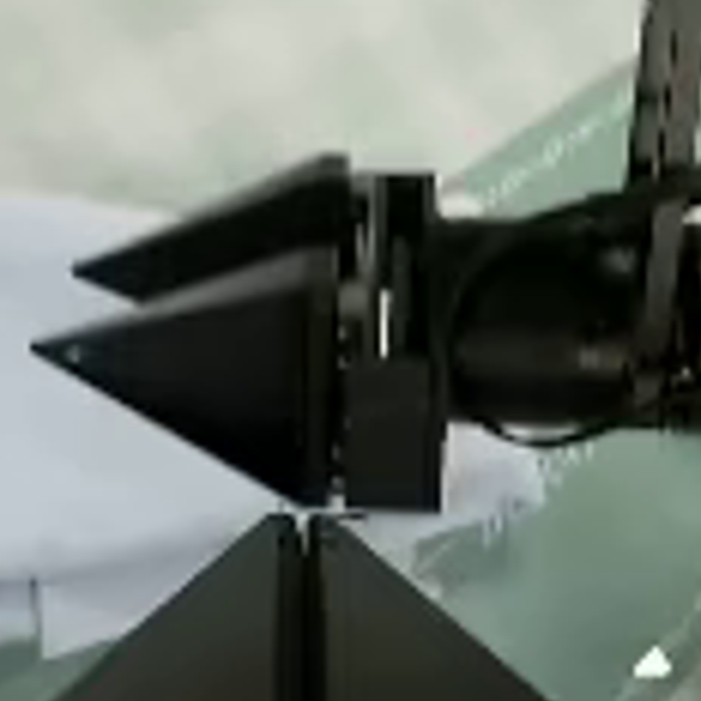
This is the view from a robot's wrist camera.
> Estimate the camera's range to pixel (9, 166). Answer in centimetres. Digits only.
54.4
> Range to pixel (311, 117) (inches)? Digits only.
25.2
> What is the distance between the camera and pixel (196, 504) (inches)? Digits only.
21.9
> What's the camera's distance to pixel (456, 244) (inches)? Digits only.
14.8
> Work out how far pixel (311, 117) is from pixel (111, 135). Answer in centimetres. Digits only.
10.2
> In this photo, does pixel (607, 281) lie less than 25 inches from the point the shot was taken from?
yes
